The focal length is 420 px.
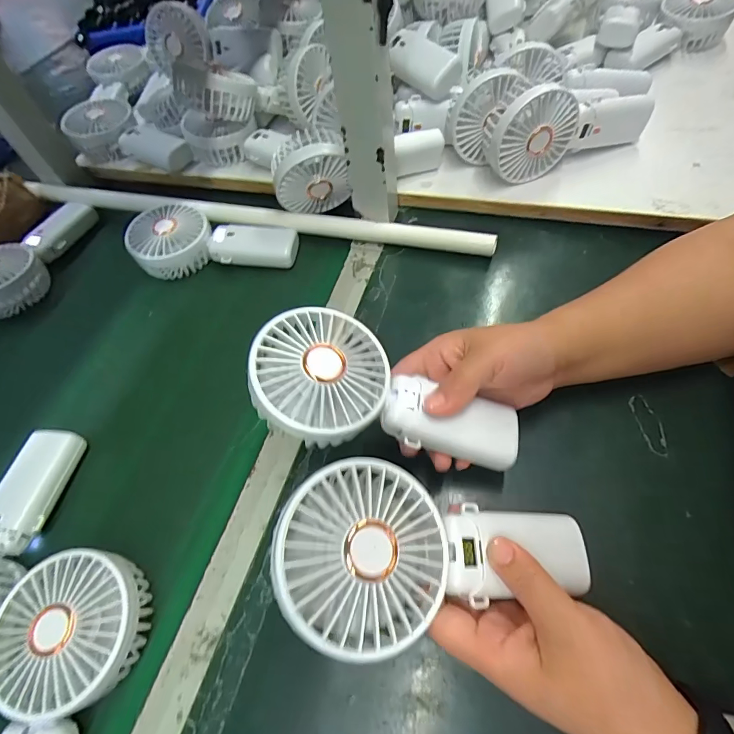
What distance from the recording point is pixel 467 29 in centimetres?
47.6

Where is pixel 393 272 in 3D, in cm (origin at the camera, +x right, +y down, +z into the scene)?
(2.7, -9.7, 42.6)

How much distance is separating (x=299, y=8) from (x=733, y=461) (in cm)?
67.7

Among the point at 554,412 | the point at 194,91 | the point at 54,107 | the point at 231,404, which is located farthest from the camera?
the point at 54,107

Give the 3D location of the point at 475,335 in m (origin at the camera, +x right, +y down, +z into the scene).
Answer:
(0.074, -0.021, 0.286)

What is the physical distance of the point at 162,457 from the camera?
363mm

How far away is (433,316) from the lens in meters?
0.39

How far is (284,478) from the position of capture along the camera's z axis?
1.074 ft

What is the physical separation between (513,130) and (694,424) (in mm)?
302

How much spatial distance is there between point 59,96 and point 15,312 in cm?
61.4

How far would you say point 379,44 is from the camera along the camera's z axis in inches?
12.41

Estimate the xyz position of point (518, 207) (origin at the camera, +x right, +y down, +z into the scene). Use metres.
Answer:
(0.158, -0.167, 0.437)

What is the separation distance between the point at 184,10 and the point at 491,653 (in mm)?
730

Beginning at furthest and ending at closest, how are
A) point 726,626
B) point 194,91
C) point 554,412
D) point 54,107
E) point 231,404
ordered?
point 54,107
point 194,91
point 231,404
point 554,412
point 726,626

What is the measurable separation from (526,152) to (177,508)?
0.46 metres

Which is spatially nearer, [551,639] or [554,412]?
[551,639]

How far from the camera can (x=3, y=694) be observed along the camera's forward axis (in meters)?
0.24

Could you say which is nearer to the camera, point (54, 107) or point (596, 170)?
point (596, 170)

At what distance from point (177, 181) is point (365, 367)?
432 mm

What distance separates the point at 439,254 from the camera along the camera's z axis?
431 mm

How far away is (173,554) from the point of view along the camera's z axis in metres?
0.31

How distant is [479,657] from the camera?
20.8 centimetres

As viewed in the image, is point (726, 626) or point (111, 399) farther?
point (111, 399)
